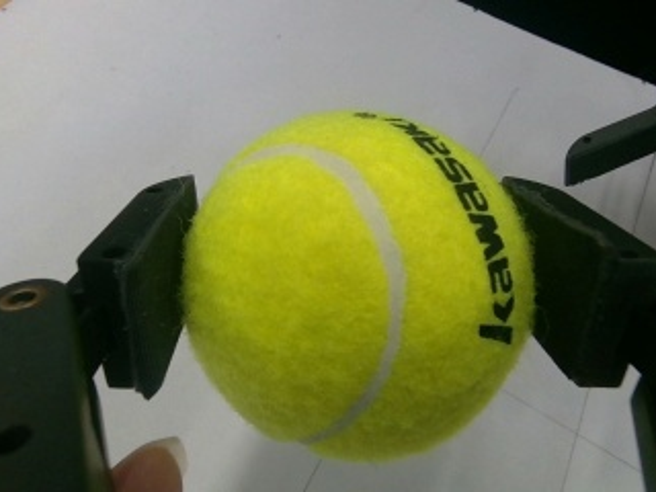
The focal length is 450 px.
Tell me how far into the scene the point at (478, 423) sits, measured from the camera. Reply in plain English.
The estimated depth of the point at (478, 423) from the camera is 19.5 cm.
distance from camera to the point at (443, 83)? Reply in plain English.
From the look of it, the point at (443, 83) is 29.2 cm from the camera.
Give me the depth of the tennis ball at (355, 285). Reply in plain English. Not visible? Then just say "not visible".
The tennis ball at (355, 285) sits 7.3 cm from the camera.
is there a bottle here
No
